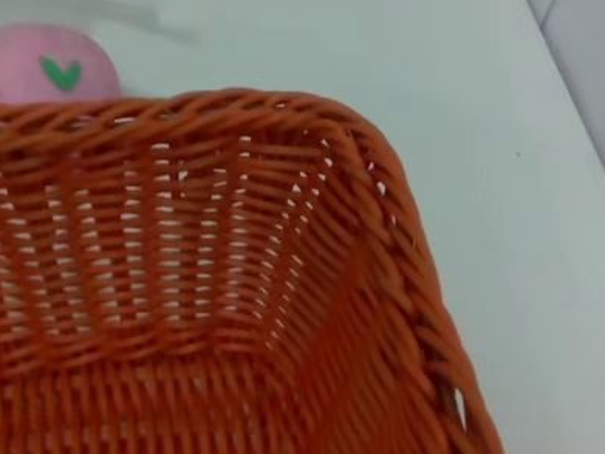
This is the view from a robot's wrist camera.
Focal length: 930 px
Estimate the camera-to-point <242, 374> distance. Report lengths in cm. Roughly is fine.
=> 39 cm
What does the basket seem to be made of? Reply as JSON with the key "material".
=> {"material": "woven wicker or wicker-like strands"}
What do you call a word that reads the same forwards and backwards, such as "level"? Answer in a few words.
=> A palindrome
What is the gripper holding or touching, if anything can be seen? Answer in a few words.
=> No gripper contact is visible
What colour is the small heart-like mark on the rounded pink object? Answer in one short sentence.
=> The mark is green.
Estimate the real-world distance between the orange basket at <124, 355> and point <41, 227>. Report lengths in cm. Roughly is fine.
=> 7 cm
